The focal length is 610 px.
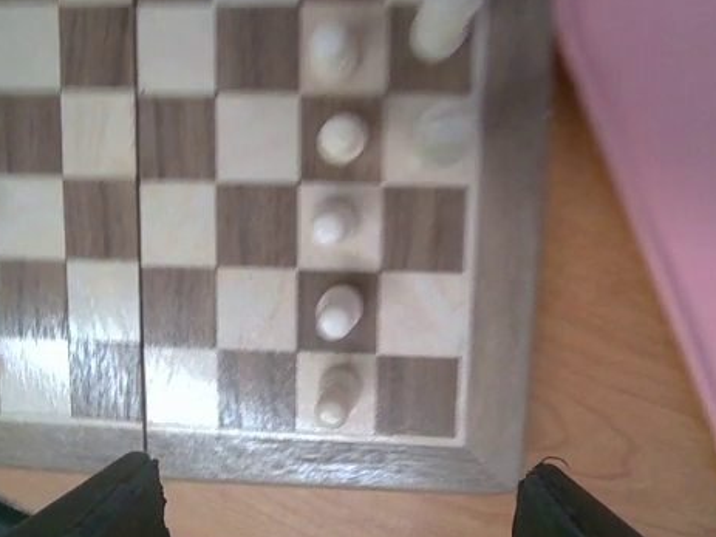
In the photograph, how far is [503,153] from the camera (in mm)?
212

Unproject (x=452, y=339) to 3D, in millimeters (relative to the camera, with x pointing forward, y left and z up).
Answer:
(220, -34, -26)

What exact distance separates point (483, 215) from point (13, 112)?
174mm

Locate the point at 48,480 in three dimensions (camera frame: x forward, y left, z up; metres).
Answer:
(0.259, 0.136, -0.093)

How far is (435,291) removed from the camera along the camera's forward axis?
0.716ft

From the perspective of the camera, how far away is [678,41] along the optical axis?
0.738ft

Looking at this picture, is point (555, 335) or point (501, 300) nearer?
point (501, 300)

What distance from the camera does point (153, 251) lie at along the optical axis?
0.220 meters

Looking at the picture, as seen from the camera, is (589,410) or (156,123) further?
(589,410)

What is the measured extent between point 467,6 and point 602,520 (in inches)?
5.30

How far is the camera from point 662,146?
0.230 metres

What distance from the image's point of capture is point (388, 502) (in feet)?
0.835

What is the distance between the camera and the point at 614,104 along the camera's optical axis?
0.228 metres

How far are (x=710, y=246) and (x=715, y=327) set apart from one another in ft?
0.103

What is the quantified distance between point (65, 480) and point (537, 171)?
23.3cm

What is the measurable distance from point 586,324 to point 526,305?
0.040 meters

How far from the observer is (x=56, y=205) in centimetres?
22.0

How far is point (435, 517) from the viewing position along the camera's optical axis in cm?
25.4

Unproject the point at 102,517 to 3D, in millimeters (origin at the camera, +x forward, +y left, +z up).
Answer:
(71, 31, -30)

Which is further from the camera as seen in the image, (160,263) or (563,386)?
(563,386)

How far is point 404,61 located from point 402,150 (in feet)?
0.099
